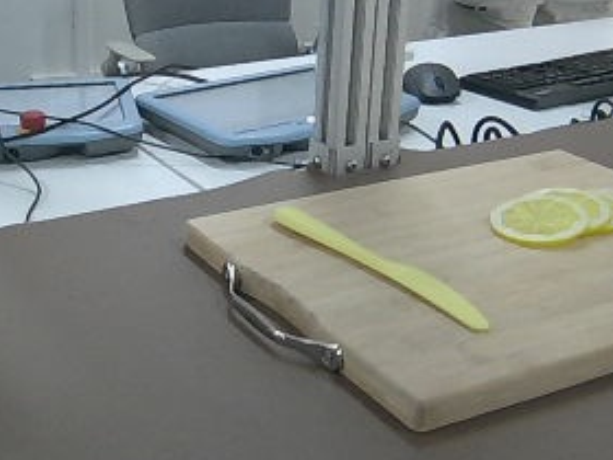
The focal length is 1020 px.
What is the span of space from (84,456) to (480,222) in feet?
1.076

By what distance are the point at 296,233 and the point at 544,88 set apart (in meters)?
0.851

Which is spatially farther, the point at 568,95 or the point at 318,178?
the point at 568,95

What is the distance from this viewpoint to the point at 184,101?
122.1cm

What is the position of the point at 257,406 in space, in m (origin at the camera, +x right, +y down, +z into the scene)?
(-0.024, 0.084, 0.495)

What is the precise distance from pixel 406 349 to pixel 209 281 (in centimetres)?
14.5

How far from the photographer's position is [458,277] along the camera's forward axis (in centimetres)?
60.0

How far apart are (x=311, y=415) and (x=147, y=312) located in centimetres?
12.9

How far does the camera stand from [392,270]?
0.594 meters

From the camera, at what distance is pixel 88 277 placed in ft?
2.001

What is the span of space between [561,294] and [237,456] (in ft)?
0.733

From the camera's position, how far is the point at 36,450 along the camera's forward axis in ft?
1.475

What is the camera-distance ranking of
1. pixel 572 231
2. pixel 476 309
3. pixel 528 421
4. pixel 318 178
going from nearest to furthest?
1. pixel 528 421
2. pixel 476 309
3. pixel 572 231
4. pixel 318 178

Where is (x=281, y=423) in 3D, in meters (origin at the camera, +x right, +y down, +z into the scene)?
(-0.012, 0.090, 0.483)

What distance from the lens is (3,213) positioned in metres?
0.954

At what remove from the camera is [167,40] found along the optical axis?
7.481 ft

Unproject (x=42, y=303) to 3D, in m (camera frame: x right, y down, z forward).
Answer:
(-0.151, 0.043, 0.574)

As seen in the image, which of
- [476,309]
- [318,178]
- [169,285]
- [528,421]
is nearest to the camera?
[528,421]

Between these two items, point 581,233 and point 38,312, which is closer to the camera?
point 38,312

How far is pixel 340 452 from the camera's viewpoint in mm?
467

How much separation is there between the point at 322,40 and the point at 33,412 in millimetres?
379

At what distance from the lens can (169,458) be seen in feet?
1.481

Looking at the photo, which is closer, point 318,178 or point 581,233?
point 581,233
